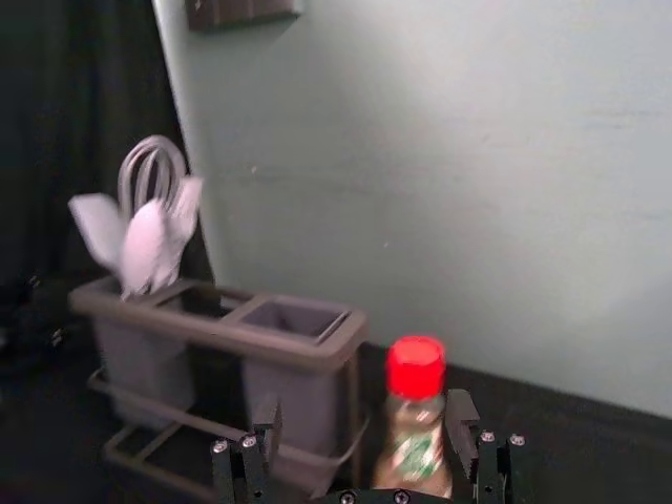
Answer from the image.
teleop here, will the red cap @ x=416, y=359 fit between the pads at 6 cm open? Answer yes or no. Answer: Yes.
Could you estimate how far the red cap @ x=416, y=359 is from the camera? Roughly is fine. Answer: 23 cm.
